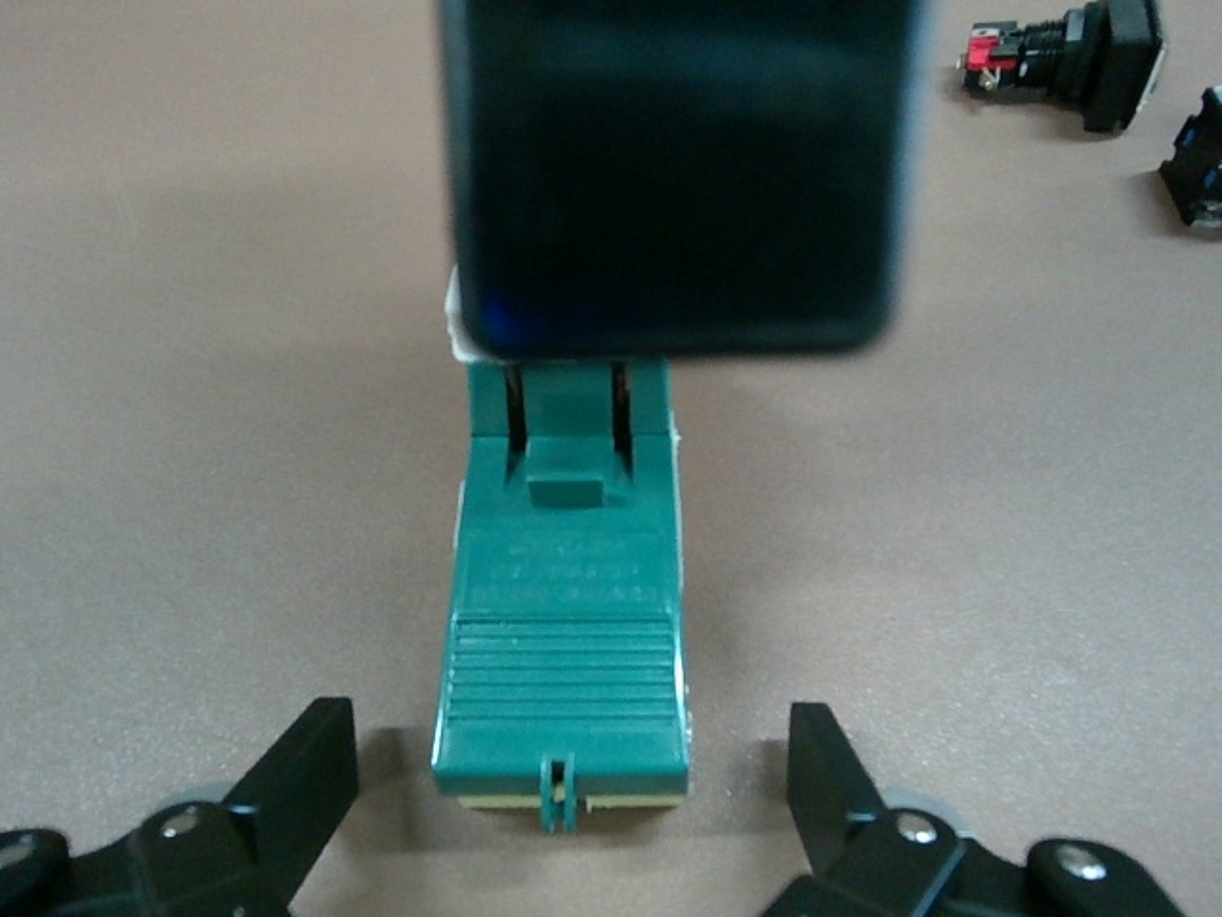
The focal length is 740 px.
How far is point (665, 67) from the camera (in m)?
0.07
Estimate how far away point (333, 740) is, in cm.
14.2
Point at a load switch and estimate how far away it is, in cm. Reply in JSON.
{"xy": [564, 631], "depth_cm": 13.3}
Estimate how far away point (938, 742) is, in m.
0.15
